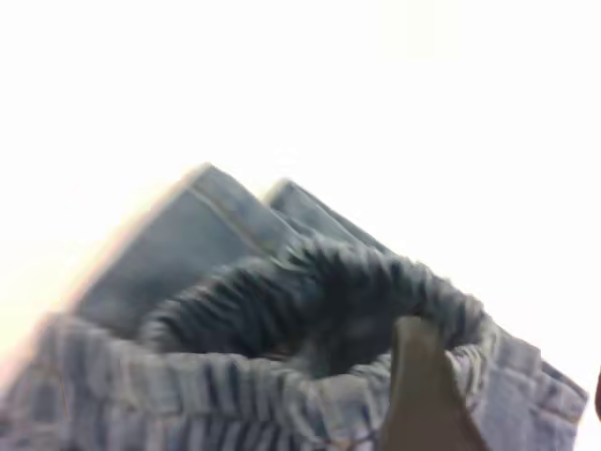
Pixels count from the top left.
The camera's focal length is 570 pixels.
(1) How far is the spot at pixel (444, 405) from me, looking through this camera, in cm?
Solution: 9.1 cm
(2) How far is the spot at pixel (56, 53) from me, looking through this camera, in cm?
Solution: 28.9 cm
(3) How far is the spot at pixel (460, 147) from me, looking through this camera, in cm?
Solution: 32.5 cm
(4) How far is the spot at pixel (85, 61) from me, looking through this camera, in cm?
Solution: 29.1 cm
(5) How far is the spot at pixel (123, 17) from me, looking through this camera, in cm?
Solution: 30.1 cm
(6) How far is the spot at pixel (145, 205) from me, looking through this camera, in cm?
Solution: 27.8 cm
